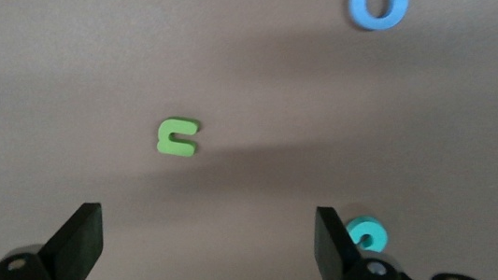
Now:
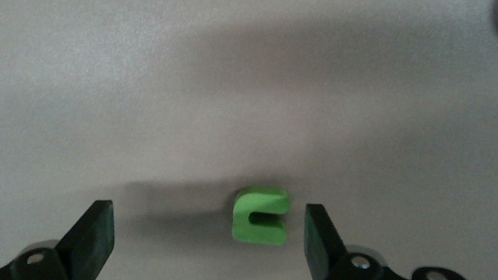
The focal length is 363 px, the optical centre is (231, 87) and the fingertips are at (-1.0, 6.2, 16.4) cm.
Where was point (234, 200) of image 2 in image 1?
[159, 125]
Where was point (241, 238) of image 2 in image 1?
[163, 150]
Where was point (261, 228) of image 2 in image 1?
[176, 144]
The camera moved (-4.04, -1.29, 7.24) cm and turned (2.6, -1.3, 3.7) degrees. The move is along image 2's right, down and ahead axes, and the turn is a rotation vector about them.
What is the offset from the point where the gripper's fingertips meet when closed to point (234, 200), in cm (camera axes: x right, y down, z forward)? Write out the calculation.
Same point in image 1: (159, 125)
Lens distortion: small
Corrected for the turn = (159, 125) rotated by (-2.6, 1.3, -3.7) degrees = (170, 146)
Shift in x = 170 - 234 = -64 px
Pixels from centre = 170 - 231 = -61 px
Depth = (focal length * move right - pixels from centre * move ahead) / shift = (363 * (-4.04) - (-61) * 7.24) / (-64) = (-1466.52 - (-441.64)) / (-64) = -1024.88 / (-64) = 16.0 cm
Right of the camera = (x - centre x) * depth / focal length = (234 - 231) * 16.0 / 363 = 0.1 cm
Down from the camera = (y - centre y) * depth / focal length = (200 - 87) * 16.0 / 363 = 5.0 cm
From the fingertips = (right, down, depth) - fingertips = (0.1, 5.0, 16.0) - (-1.0, 6.2, 16.4) = (1.1, -1.2, -0.4) cm
Between the fingers? maybe
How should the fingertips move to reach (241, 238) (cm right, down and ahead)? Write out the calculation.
Same point in image 1: (163, 150)
Lens distortion: small
Corrected for the turn = (163, 150) rotated by (-2.6, 1.3, -3.7) degrees = (176, 171)
Shift in y = 171 - 238 = -67 px
Pixels from centre = 171 - 87 = 84 px
Depth = (focal length * move down - pixels from centre * move ahead) / shift = (363 * (-1.29) - 84 * 7.24) / (-67) = (-468.27 - 608.16) / (-67) = -1076.43 / (-67) = 16.1 cm
Right of the camera = (x - centre x) * depth / focal length = (241 - 231) * 16.1 / 363 = 0.4 cm
Down from the camera = (y - centre y) * depth / focal length = (238 - 87) * 16.1 / 363 = 6.7 cm
From the fingertips = (right, down, depth) - fingertips = (0.4, 6.7, 16.1) - (-1.0, 6.2, 16.4) = (1.4, 0.5, -0.3) cm
Between the fingers? yes
